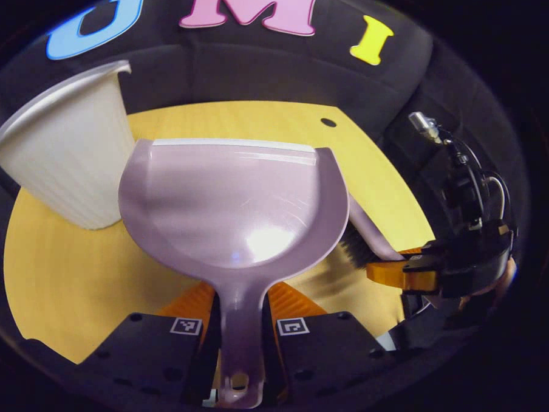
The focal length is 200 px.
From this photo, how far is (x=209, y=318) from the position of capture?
8.0 cm

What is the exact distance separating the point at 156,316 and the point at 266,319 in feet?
0.191

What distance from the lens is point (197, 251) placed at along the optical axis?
12.9 cm

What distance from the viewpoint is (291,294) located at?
10.9 cm

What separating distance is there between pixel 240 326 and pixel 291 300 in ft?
0.114

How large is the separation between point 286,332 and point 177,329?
0.048 m

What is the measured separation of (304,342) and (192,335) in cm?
4.7

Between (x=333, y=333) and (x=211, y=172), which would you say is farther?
(x=211, y=172)

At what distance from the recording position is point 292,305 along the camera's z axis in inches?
3.83

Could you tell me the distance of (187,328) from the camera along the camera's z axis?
0.204 ft

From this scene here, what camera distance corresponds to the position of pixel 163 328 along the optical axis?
5.8cm

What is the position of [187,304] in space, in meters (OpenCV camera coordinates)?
(-0.047, 0.065, 0.090)

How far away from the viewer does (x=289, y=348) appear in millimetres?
57

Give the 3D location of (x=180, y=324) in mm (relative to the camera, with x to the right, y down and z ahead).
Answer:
(-39, 61, 64)

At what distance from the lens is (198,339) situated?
0.058m

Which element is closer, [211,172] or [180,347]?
[180,347]
